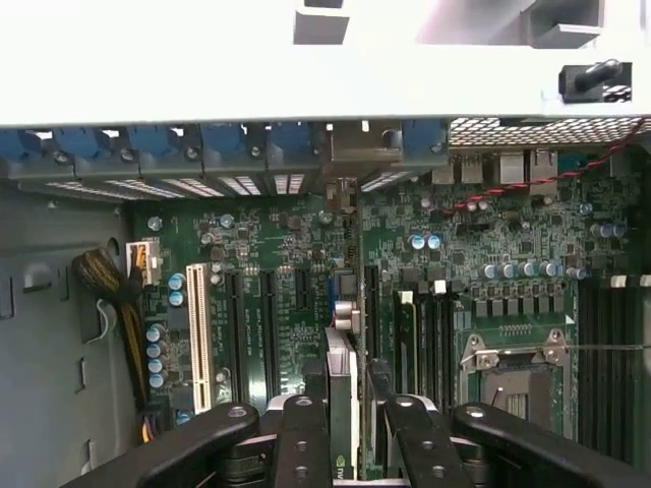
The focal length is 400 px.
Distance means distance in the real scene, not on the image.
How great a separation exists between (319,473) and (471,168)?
0.205m

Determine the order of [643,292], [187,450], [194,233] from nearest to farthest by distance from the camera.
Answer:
[187,450] < [194,233] < [643,292]

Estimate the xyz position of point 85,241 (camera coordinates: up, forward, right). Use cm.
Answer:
(0.4, 18.7, -11.2)

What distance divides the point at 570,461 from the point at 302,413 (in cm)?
5.9

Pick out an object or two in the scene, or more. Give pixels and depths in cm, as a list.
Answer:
- green motherboard [509, 244]: 25.6 cm
- gpu [342, 391]: 13.1 cm

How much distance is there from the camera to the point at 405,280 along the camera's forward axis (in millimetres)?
247

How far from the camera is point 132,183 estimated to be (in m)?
0.152

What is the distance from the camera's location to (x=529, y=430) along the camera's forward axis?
0.092m

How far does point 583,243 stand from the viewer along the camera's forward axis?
26.1 cm

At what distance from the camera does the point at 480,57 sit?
95 millimetres

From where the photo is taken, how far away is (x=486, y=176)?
0.241m

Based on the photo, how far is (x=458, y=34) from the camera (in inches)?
10.34

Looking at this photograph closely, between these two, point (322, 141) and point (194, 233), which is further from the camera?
point (194, 233)

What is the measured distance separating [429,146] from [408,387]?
0.167 meters

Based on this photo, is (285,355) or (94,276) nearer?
(94,276)

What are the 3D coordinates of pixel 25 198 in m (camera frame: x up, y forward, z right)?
(0.018, 0.146, -0.110)

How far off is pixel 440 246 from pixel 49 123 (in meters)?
0.214

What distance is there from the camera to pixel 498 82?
9.6 cm
